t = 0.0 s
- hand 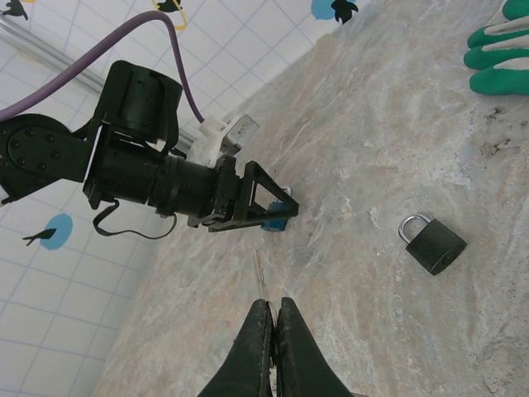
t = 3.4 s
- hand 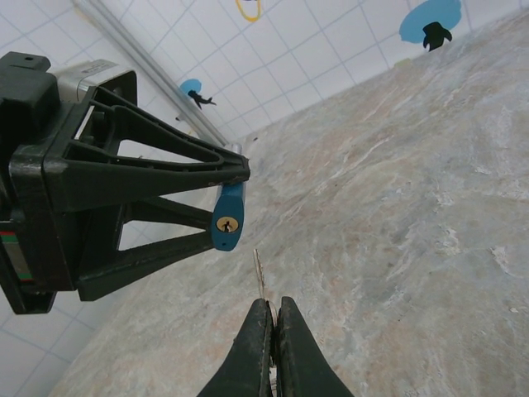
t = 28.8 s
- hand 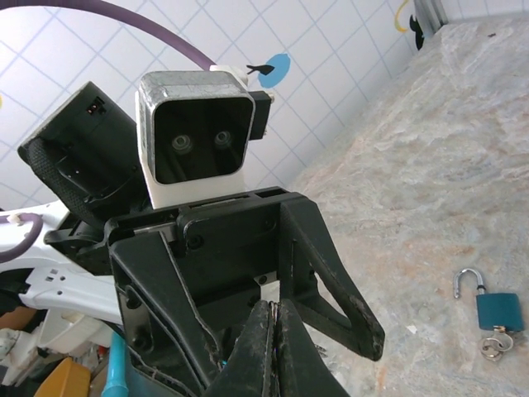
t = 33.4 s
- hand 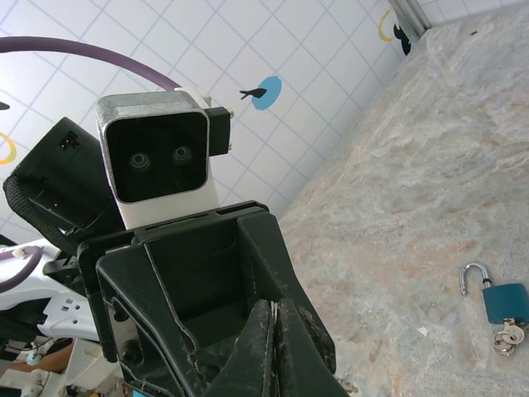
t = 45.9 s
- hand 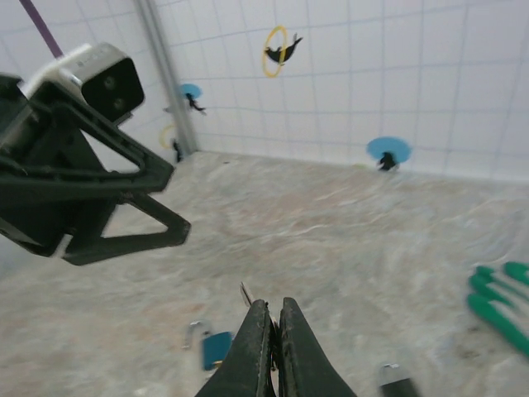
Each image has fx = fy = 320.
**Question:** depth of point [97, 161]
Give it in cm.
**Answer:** 21.6 cm.

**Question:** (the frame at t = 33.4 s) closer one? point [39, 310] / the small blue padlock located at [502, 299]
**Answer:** The small blue padlock located at [502, 299].

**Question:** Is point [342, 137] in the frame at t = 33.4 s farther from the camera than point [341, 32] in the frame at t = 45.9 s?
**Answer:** Yes.

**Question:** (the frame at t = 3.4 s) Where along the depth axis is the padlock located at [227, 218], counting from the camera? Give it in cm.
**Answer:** 15.3 cm.

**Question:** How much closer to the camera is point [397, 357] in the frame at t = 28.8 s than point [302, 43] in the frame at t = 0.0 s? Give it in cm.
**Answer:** 25.5 cm.

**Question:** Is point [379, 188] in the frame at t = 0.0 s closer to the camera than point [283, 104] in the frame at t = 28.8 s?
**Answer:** Yes.

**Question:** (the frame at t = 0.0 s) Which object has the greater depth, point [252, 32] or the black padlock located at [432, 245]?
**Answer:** Point [252, 32].

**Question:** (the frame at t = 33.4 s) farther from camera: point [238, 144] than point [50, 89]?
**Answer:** Yes.

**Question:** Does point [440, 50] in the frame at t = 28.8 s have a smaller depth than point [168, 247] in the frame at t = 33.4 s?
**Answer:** No.

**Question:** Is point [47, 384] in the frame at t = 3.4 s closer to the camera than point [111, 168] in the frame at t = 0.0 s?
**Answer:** No.

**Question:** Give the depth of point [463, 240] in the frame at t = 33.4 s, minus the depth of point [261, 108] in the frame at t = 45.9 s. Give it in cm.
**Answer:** -38.8 cm.

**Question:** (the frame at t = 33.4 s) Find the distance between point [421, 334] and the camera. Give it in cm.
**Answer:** 37.4 cm.

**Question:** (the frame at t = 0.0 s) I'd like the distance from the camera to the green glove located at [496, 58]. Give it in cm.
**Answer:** 24.9 cm.

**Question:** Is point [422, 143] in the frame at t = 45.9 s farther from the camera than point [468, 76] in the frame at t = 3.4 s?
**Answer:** Yes.

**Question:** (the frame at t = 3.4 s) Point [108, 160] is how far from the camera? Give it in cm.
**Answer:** 11.8 cm.

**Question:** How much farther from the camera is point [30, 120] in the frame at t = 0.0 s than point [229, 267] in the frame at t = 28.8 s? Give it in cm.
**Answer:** 8.3 cm.

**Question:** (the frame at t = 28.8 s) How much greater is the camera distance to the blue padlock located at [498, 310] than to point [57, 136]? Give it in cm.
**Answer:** 15.4 cm.

